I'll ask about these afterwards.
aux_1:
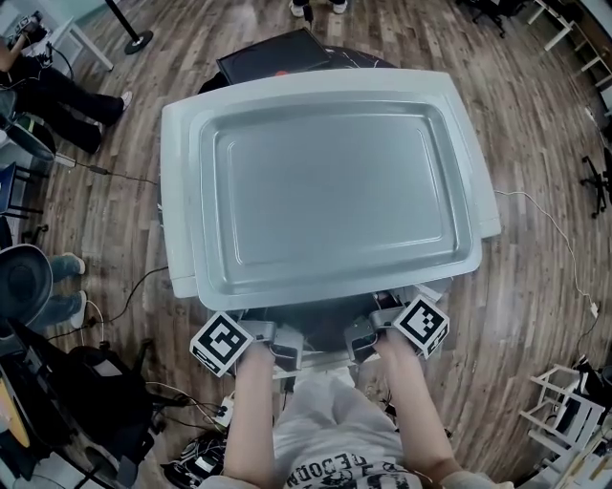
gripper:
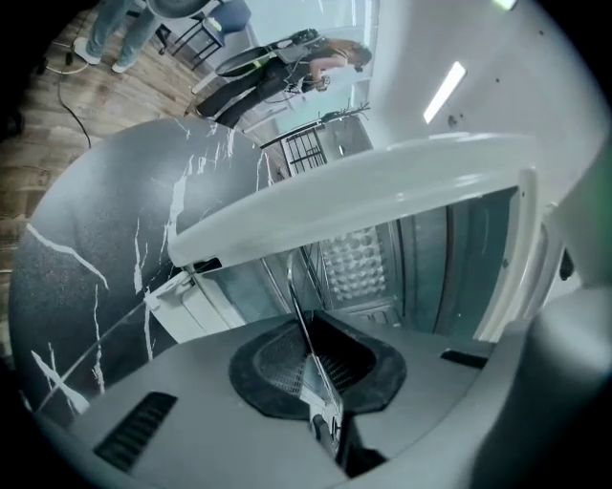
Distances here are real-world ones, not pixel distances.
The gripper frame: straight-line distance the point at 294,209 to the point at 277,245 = 18 mm.
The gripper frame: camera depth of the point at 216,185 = 156 mm.
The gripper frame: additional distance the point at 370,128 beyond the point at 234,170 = 2406 mm.
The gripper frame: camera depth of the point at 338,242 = 312 mm.
